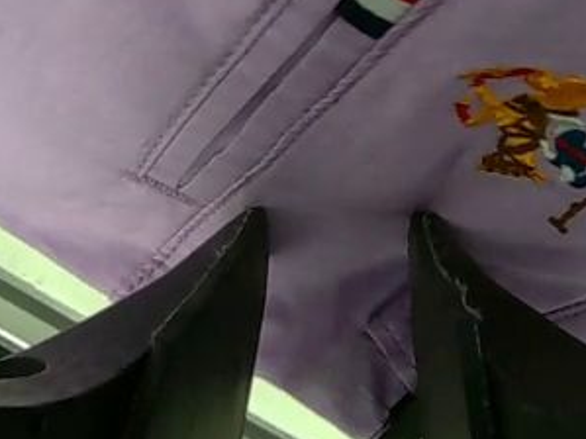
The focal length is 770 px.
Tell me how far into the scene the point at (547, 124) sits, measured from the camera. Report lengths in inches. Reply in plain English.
The camera is 4.5 inches from the point at (547, 124).

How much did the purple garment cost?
Can't tell from the photo.

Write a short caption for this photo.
Gripper over embroidered lilac fabric

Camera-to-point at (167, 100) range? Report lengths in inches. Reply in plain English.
5.4 inches from the camera.

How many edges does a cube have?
A cube has twelve edges.

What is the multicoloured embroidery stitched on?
The light purple fabric.

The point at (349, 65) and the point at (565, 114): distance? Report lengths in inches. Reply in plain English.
About 1.3 inches, straight-line.

